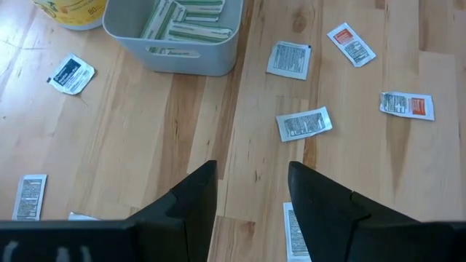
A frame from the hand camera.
What's the span of the small white packet at (344,36) along its longest direction?
6.1 centimeters.

